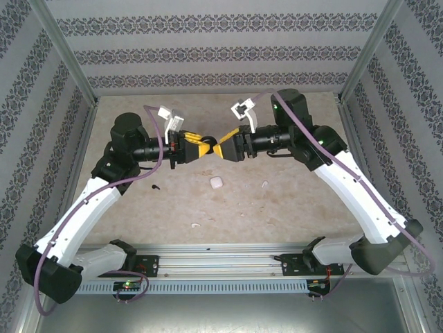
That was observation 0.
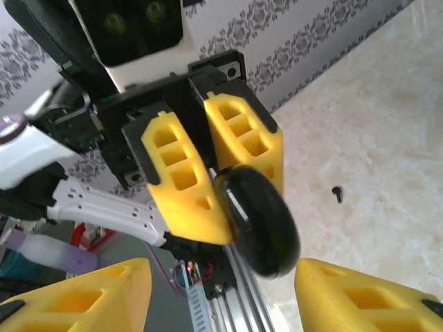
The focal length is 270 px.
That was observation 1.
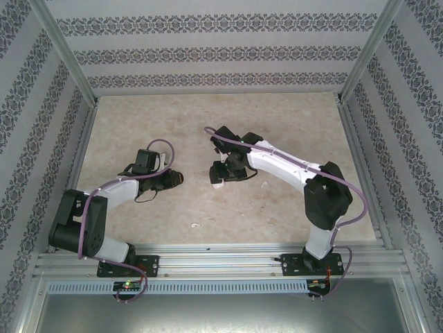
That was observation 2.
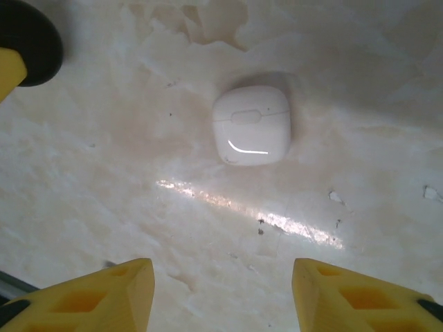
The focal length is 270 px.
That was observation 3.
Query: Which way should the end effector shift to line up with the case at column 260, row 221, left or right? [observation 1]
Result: The side of the gripper that the case at column 260, row 221 is on is the right.
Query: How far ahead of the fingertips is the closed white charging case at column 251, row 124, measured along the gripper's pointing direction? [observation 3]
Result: The approach depth from the fingertips to the closed white charging case at column 251, row 124 is about 7.6 cm.
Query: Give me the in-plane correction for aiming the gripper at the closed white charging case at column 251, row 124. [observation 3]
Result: To point right at the closed white charging case at column 251, row 124, I need to shift 1.6 cm right and 2.9 cm up.
